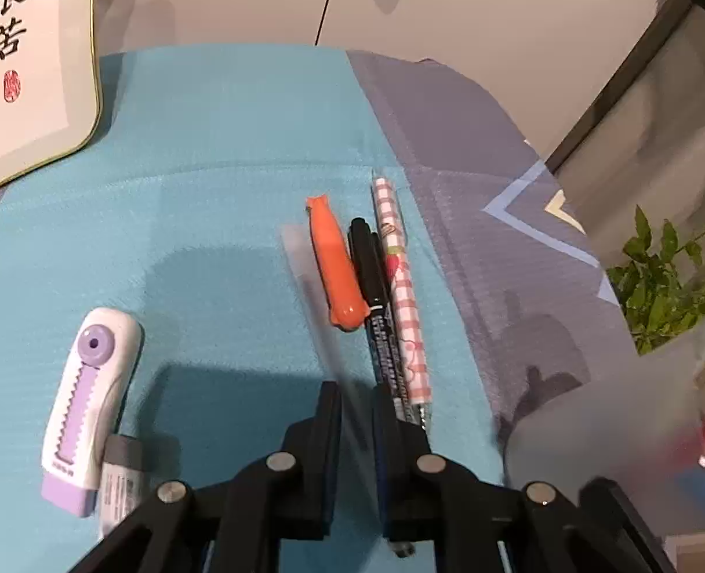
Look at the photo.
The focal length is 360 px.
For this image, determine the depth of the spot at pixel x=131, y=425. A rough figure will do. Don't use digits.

four inches

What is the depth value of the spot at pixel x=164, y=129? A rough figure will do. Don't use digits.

seven inches

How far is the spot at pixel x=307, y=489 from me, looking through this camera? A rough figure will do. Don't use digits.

three inches

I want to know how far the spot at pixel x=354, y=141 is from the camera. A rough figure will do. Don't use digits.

eight inches

